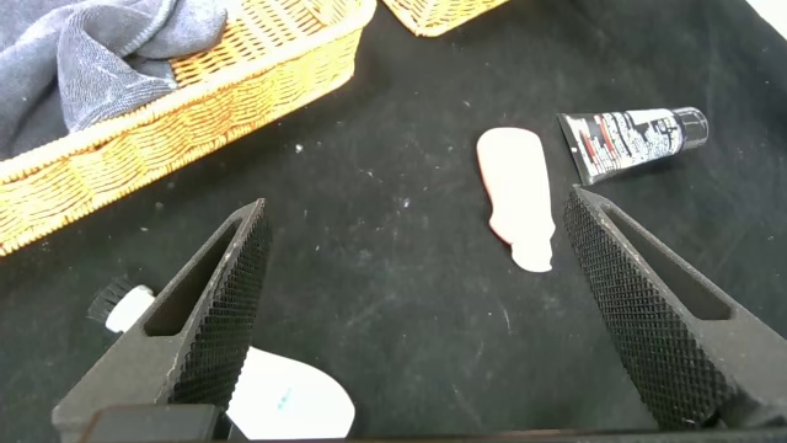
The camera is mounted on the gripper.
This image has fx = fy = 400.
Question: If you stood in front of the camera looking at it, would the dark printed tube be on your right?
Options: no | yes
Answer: no

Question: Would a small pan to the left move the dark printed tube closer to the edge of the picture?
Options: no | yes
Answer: yes

